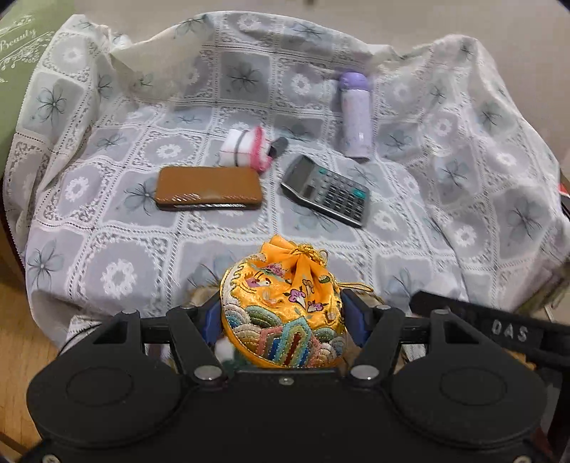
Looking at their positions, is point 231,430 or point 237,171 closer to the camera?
point 231,430

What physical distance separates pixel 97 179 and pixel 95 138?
0.15 m

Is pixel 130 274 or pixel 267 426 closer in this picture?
pixel 267 426

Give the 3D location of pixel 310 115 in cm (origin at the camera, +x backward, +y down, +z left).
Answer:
(-53.5, -25.4, -4.9)

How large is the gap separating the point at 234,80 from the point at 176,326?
1.740 feet

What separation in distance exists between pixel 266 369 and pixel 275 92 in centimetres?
53.9

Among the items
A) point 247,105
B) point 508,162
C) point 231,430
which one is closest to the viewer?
point 231,430

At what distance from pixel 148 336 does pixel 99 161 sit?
1.286ft

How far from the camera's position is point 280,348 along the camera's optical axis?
0.11 meters

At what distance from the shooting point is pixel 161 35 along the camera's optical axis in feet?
1.19

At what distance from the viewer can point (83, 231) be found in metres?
0.27

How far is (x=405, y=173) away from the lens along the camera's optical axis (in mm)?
537

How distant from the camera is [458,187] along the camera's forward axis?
422 mm

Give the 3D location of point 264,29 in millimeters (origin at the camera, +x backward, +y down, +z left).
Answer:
(-417, -408, 45)

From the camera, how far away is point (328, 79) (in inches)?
20.00

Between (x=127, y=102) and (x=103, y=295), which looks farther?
(x=127, y=102)

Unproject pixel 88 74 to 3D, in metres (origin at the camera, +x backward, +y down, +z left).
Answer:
(-0.314, -0.286, 0.360)

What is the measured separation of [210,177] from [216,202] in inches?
1.82

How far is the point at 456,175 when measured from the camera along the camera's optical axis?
43.3 cm

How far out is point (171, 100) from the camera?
0.51 meters

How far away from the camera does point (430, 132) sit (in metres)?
0.50

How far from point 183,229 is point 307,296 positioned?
0.23 metres

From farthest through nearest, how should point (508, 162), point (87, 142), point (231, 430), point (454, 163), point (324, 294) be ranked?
point (454, 163)
point (87, 142)
point (508, 162)
point (324, 294)
point (231, 430)
